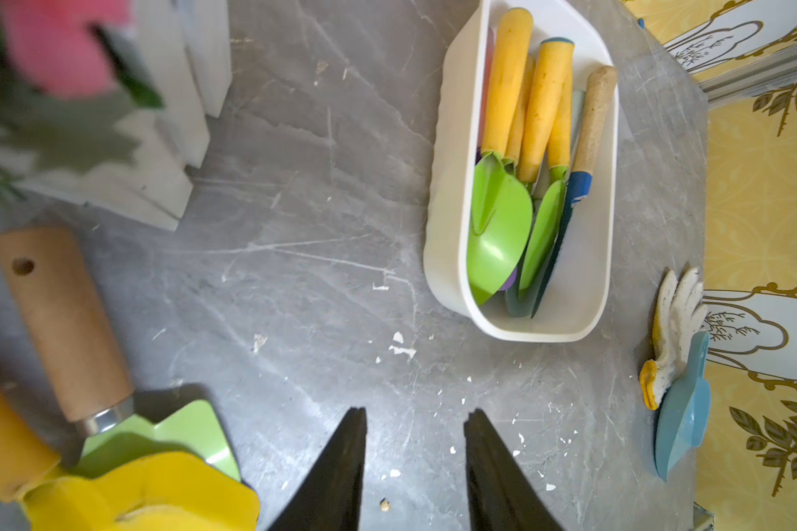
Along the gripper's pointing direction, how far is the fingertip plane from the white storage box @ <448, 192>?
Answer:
Something like 0.133 meters.
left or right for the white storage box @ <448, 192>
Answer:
I'd say right.
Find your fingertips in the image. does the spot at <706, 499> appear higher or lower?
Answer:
In the image, the spot at <706, 499> appears lower than the fingertips.
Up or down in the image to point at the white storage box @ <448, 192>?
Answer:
Up, in its own frame.
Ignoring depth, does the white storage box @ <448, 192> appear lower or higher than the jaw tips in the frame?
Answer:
The white storage box @ <448, 192> is higher in the frame.
